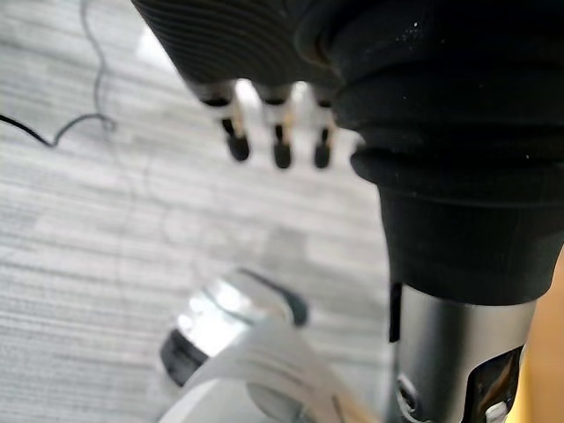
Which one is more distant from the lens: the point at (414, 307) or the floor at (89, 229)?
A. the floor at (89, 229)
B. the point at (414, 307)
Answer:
A
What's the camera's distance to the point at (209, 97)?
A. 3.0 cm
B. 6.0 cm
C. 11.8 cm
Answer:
C
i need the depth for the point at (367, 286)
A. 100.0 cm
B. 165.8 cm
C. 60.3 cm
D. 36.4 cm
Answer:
C
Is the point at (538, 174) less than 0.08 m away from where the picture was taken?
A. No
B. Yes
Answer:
B
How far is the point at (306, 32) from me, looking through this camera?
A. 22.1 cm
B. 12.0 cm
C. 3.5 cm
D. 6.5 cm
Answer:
D
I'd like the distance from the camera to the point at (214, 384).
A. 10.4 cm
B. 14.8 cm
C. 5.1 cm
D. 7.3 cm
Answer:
B
